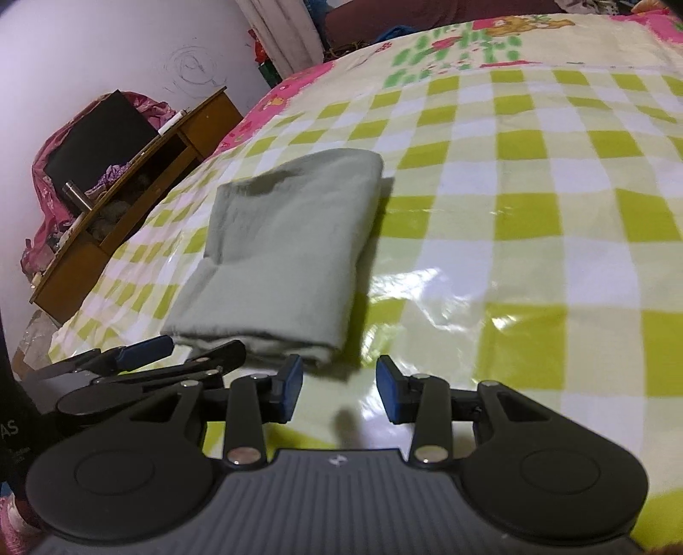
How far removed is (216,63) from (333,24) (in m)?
0.87

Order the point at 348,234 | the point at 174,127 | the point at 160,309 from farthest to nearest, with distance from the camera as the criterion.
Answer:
the point at 174,127
the point at 160,309
the point at 348,234

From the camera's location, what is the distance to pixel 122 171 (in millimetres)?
1196

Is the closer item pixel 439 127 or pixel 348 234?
pixel 348 234

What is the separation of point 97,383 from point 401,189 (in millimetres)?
290

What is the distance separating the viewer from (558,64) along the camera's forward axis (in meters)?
0.33

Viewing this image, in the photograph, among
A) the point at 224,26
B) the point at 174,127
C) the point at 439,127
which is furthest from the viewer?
the point at 224,26

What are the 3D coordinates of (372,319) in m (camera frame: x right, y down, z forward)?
(0.026, 0.023, 0.217)

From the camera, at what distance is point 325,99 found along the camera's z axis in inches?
25.20

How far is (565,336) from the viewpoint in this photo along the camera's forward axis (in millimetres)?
144

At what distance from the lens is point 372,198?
0.874ft

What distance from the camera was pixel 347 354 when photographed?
0.21 m

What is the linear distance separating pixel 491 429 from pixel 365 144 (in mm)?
413

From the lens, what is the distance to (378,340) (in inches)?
8.07

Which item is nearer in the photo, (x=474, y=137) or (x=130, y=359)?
(x=130, y=359)

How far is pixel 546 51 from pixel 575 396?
62.4cm

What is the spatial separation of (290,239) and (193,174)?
743 millimetres

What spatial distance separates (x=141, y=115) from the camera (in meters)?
1.33

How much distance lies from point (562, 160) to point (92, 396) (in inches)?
14.83

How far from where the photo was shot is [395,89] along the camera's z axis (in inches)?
19.69

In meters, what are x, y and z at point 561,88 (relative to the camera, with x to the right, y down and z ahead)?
(0.314, -0.271, 0.291)

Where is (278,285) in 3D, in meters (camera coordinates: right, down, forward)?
(-0.043, 0.000, 0.241)

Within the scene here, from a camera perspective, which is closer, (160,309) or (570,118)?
(570,118)
